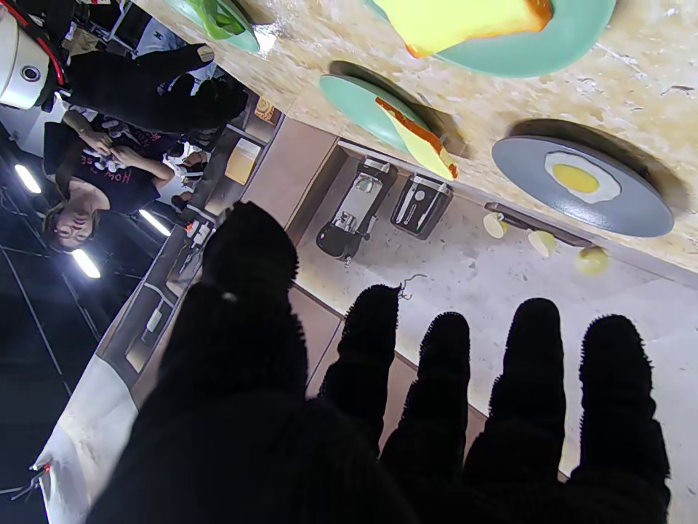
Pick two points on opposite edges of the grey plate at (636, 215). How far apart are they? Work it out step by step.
True size ≈ 17.2 cm
Edge pixels: (493, 145), (673, 222)
Size in pixels = √((673 − 493)² + (222 − 145)²) = 196 px
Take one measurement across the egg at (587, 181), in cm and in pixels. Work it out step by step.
True size ≈ 7.8 cm
Edge pixels: (545, 156), (614, 197)
Size in pixels = √((614 − 545)² + (197 − 156)²) = 80 px
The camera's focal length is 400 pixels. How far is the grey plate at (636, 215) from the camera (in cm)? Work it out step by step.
Depth = focal length × true size / size in pixels = 400 × 17.2 / 196 = 35.1 cm
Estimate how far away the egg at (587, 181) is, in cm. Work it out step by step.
Depth = focal length × true size / size in pixels = 400 × 7.8 / 80 = 39.0 cm
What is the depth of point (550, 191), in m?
0.44
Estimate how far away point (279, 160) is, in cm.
95.2
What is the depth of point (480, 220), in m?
0.69
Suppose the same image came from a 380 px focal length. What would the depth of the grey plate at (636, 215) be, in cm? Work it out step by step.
Depth = focal length × true size / size in pixels = 380 × 17.2 / 196 = 33.3 cm
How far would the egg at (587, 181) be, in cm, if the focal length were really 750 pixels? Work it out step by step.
Depth = focal length × true size / size in pixels = 750 × 7.8 / 80 = 73.1 cm
